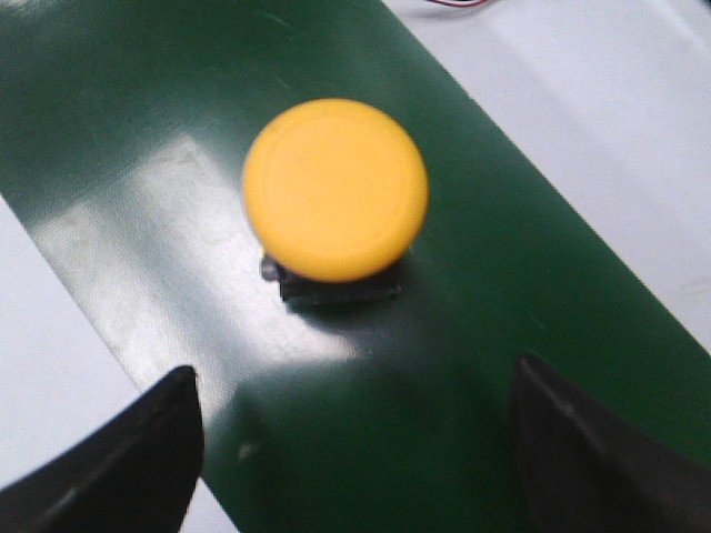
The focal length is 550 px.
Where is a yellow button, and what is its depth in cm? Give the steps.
Pixel: (337, 189)
Opposite edges: (304, 102), (367, 275)
Apparent span = √((367 - 304)² + (275 - 102)²) = 184 px
Real span ≈ 3.8 cm
Depth = focal length × real span / apparent span = 550 × 3.8 / 184 = 11.4 cm
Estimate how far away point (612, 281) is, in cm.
18.4
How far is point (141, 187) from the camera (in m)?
0.19
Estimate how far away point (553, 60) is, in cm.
27.8
